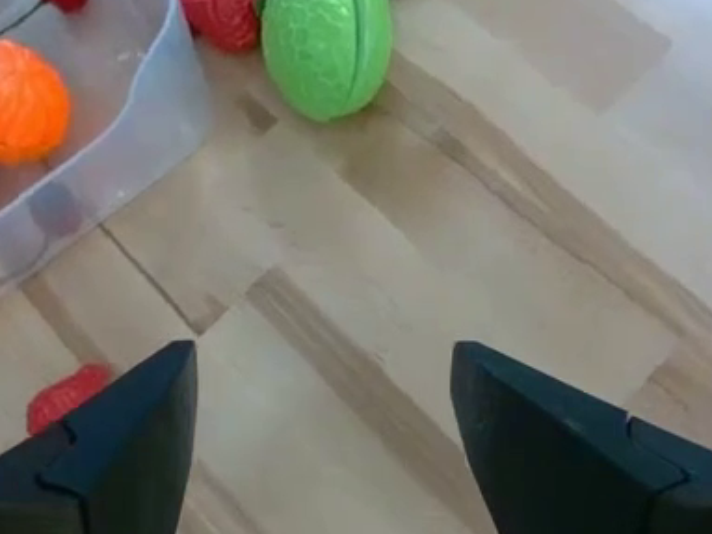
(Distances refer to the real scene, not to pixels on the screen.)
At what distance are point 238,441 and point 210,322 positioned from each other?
1.89 inches

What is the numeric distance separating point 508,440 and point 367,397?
146 mm

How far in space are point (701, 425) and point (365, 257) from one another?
0.133 m

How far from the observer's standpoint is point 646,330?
0.234m

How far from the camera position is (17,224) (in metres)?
0.208

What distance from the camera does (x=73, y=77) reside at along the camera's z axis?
0.867 feet

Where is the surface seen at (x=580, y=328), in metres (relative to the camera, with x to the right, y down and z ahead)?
(0.083, 0.023, 0.235)

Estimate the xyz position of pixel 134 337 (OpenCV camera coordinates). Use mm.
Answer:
(-91, 29, 240)

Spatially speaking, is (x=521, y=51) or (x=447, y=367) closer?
(x=447, y=367)

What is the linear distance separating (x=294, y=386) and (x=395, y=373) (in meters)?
0.039

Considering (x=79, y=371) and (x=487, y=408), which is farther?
(x=79, y=371)

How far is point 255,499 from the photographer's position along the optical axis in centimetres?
22.6

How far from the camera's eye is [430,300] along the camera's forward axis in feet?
0.785

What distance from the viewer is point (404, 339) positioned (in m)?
0.236

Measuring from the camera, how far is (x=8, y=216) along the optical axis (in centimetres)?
19.9

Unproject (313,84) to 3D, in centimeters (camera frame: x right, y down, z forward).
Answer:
(-1.6, -6.6, 21.8)

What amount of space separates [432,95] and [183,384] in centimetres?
19.9

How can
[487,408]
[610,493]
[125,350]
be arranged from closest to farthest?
[610,493]
[487,408]
[125,350]

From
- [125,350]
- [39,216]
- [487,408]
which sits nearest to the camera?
[487,408]

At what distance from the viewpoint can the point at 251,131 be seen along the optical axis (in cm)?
25.6

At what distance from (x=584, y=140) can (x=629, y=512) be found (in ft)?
0.681

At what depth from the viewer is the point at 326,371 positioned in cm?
23.5
